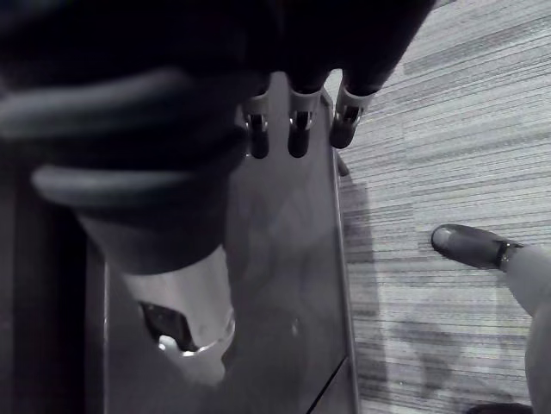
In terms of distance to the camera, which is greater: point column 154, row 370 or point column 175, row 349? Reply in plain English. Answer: Farther: point column 154, row 370
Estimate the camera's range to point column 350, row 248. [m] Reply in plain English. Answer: That's 0.656 metres.
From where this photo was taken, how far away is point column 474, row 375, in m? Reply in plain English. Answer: It's 0.495 metres away.
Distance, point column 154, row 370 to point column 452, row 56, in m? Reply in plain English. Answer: 0.818 metres or so.
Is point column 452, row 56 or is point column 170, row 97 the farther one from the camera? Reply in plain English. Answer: That would be point column 452, row 56.
